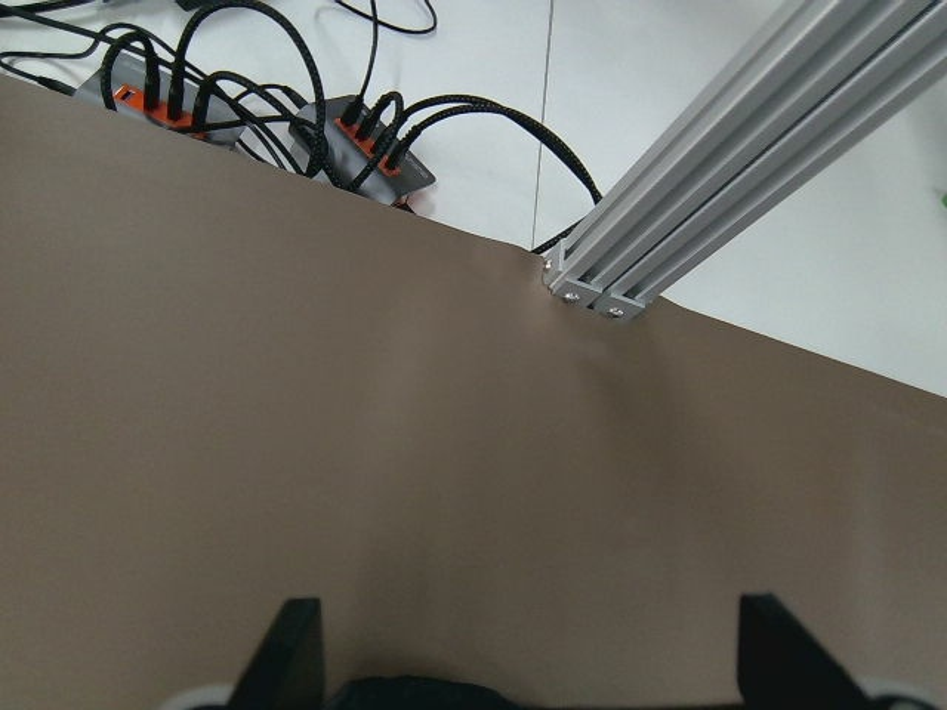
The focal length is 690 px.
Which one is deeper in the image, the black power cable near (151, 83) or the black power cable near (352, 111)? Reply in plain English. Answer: Of the two, the black power cable near (352, 111) and the black power cable near (151, 83), the farther is the black power cable near (352, 111).
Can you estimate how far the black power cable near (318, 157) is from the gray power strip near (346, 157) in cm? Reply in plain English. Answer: The segment joining the gray power strip near (346, 157) and the black power cable near (318, 157) has a length of 5.5 centimetres.
